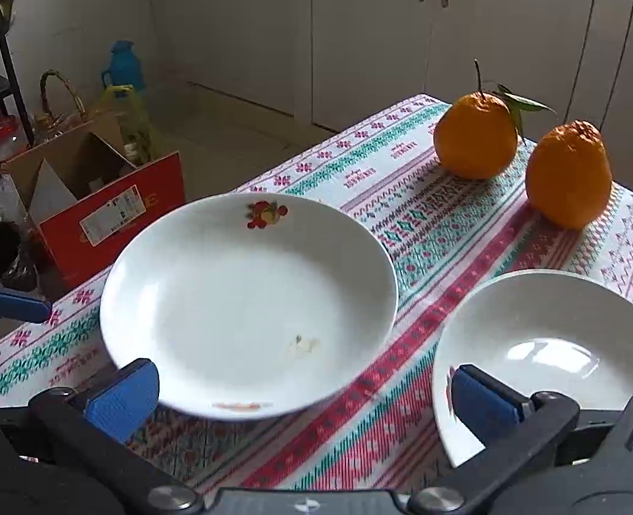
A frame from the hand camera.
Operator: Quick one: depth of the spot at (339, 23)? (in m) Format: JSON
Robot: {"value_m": 1.149}
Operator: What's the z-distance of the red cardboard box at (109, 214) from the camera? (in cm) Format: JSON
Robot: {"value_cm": 79.1}
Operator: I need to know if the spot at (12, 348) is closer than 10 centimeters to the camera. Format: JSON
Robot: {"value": false}
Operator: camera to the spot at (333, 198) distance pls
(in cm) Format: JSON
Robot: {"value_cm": 38.4}
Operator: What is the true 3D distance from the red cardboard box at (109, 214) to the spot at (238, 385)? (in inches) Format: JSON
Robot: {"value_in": 25.9}
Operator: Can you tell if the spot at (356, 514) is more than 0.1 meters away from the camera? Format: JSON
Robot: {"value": false}
